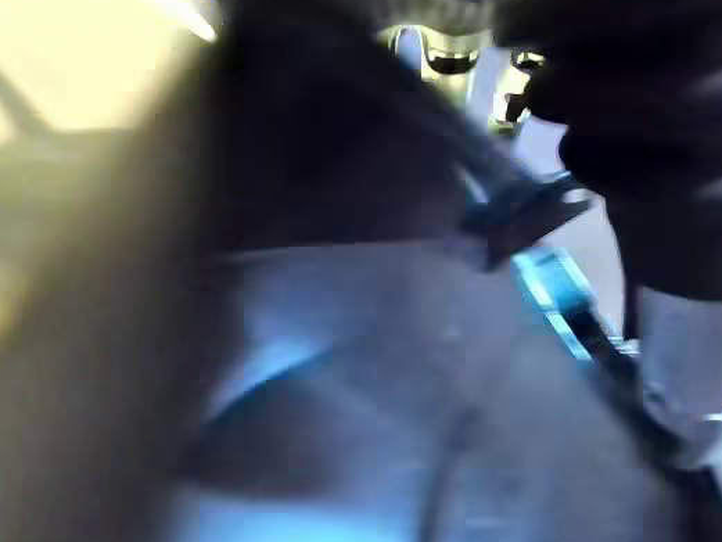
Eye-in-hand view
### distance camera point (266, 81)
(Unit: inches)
6 inches

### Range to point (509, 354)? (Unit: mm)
149 millimetres

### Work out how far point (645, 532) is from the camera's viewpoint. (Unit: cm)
13 centimetres

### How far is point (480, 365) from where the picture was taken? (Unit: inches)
6 inches

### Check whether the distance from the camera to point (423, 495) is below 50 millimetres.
no

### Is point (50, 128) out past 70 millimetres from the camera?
yes

